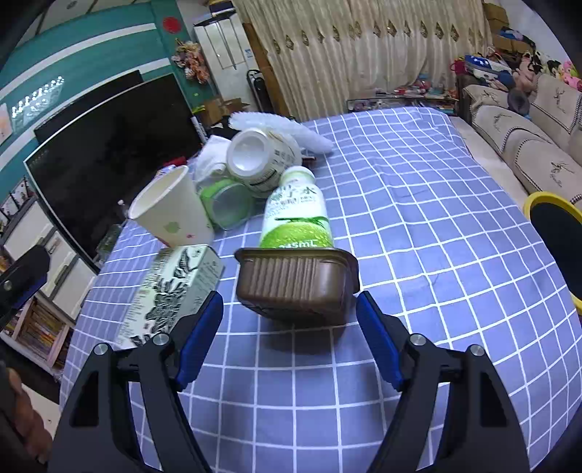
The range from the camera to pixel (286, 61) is 208 centimetres.
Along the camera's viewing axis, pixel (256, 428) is 10 centimetres out.
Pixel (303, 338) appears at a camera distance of 14 centimetres.
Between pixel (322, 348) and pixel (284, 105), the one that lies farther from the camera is pixel (284, 105).
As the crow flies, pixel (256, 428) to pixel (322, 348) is 7 centimetres.
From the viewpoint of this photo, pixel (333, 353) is 13 centimetres away.
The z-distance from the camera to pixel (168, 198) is 18 centimetres.
